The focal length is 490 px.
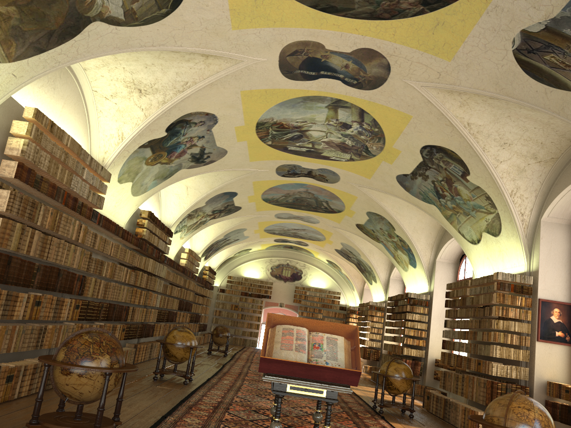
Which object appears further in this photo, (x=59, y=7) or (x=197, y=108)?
(x=197, y=108)

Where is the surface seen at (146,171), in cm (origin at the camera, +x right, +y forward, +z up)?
(-401, 1430, 150)

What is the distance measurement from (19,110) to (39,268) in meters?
2.90

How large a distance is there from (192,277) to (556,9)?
69.7 ft

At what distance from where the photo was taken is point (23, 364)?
8.42m

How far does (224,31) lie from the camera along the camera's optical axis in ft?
31.1

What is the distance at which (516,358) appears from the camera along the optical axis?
11.4 metres

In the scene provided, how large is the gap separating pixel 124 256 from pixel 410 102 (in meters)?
8.73

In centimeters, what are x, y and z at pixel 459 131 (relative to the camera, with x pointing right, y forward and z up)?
(404, 1147, 214)

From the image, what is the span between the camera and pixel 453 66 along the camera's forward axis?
9543mm

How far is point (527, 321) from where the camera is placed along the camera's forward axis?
12.0m

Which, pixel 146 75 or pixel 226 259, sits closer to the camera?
pixel 146 75

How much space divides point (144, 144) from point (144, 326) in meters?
7.35

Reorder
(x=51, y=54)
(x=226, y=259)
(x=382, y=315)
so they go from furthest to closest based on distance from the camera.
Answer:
(x=226, y=259), (x=382, y=315), (x=51, y=54)

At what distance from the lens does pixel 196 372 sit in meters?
15.6

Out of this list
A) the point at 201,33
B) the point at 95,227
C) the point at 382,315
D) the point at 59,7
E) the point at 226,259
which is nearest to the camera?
the point at 59,7

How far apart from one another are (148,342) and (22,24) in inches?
494

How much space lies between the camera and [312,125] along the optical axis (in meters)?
14.1

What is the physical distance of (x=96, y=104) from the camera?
38.2 ft

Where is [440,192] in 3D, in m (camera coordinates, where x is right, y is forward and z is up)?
(4.63, 14.75, 0.94)

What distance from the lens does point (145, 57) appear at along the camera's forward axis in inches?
407

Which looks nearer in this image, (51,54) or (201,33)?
(51,54)

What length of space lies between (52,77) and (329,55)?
5660mm
